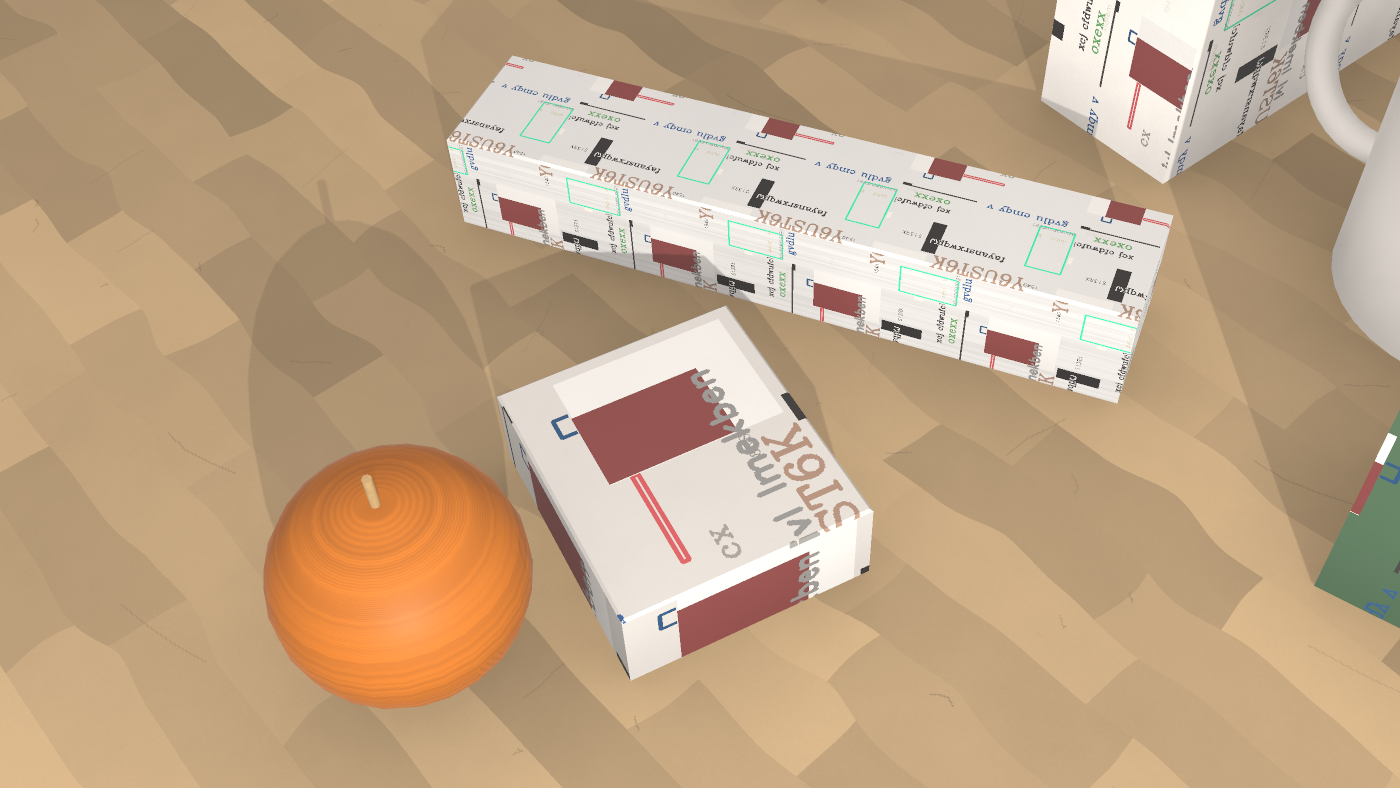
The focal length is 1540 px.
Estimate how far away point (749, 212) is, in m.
0.46
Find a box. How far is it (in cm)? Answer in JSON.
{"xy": [815, 223], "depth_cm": 45.7}
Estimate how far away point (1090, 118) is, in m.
0.53
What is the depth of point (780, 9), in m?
0.58
